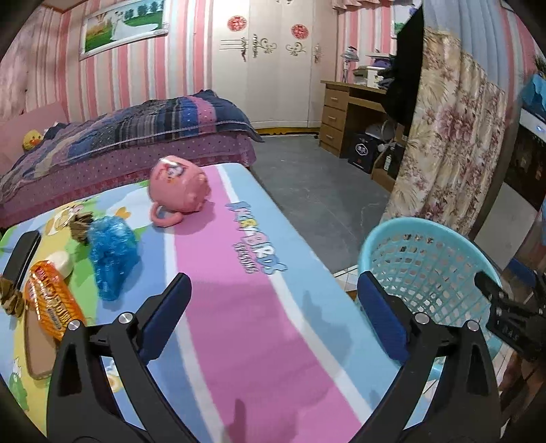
<question>Of the round pink ceramic mug at [179, 191] and the crumpled blue plastic wrapper at [110, 255], which is a longer way from the camera?</question>
<answer>round pink ceramic mug</answer>
<question>Of pixel [249, 237] and pixel [255, 106], which is a longer way from the camera?</question>
<answer>pixel [255, 106]</answer>
<question>Of pixel [274, 196] and pixel [235, 159], which is a longer way from the camera?</question>
<answer>pixel [274, 196]</answer>
<question>Of pixel [317, 88] and pixel [409, 285], which is a longer way from the camera?</question>
<answer>pixel [317, 88]</answer>
<question>Please compute the straight-line distance between the crumpled blue plastic wrapper at [110, 255] and the round pink ceramic mug at [179, 191]. Measure in cm. Digits only.</question>
<answer>12.3</answer>
<question>What is the depth value of pixel [139, 69] (cm)? Digits only.</question>
<answer>181.4</answer>
